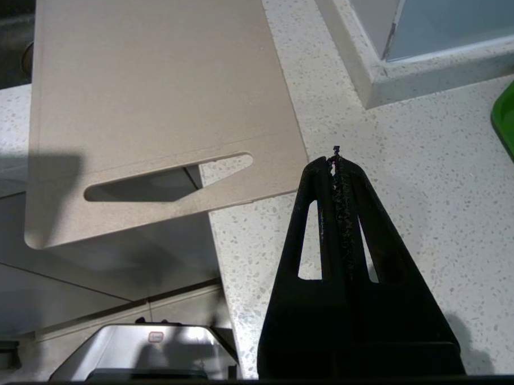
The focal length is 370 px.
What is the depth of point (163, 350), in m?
0.795
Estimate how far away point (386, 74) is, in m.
0.323
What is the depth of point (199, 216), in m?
0.316
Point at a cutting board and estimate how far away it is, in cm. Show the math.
Location: (160, 79)
Opposite edges: (30, 113), (295, 113)
Span in the image = 295 − 30 = 265 px
Actual span ≈ 24.2 cm
Distance = focal length × actual span ÷ span in the image = 370 × 24.2 ÷ 265 = 33.8 cm
